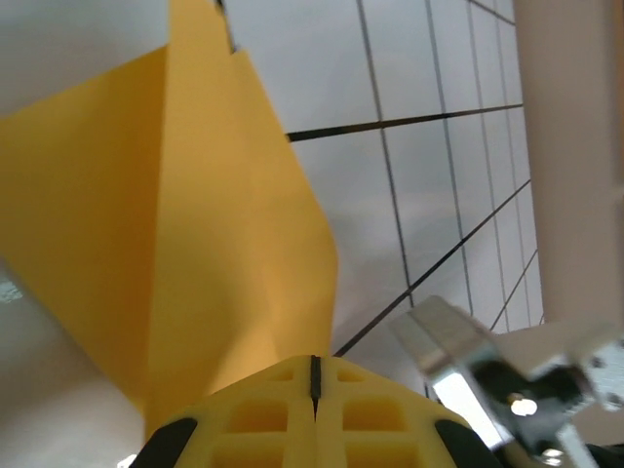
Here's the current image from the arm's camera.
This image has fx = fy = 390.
How far does the point at (116, 85) lie from the point of view of this shot? Reply in plain English. 103 millimeters, roughly.
What is the true 3D distance from the point at (424, 403) to the point at (366, 222)? Reply in plain English. approx 138 millimeters
Which is the more distant of the point at (339, 264) and the point at (554, 431)? Reply in plain English. The point at (339, 264) is farther.
From where the camera stands, is the point at (424, 403) or the point at (366, 222) closer? Reply in plain English. Looks like the point at (424, 403).
Give me the depth of the point at (402, 366). Reply in plain English. It's 226 millimeters away.
